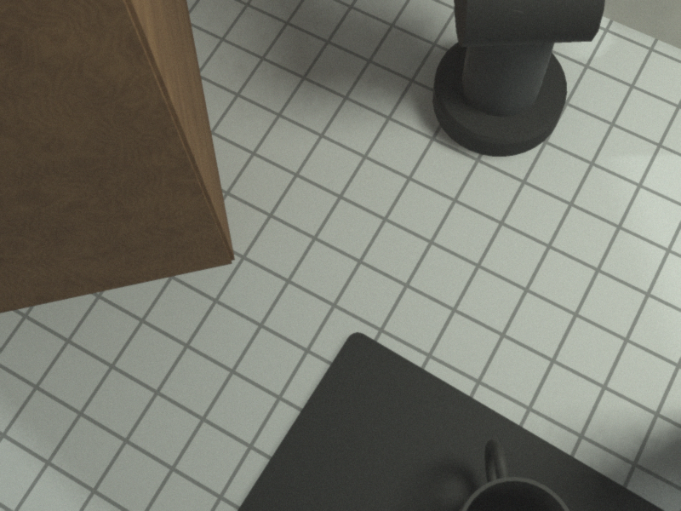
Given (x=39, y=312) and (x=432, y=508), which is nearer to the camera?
(x=432, y=508)

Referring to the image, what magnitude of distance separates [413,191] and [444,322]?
13.9cm

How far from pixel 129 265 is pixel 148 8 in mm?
307

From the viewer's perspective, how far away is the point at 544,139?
2.982ft

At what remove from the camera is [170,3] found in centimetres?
76.9

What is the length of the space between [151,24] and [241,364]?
1.197 ft

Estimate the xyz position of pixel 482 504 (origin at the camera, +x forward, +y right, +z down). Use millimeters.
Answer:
(785, 123, 216)

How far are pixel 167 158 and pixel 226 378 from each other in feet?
0.833

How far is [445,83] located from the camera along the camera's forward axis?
2.974ft

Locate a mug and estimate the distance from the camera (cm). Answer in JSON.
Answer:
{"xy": [510, 489], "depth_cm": 74.7}

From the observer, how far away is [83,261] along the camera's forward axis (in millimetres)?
804

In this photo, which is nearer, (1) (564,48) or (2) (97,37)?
(2) (97,37)

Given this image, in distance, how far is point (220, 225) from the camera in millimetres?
803

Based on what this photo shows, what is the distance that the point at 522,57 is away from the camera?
2.604 feet

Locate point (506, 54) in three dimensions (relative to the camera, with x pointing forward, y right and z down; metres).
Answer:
(0.794, 0.145, -0.176)

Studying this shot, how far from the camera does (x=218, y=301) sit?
0.868m

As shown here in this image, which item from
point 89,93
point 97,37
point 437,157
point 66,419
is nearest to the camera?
point 97,37

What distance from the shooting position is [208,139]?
2.851ft
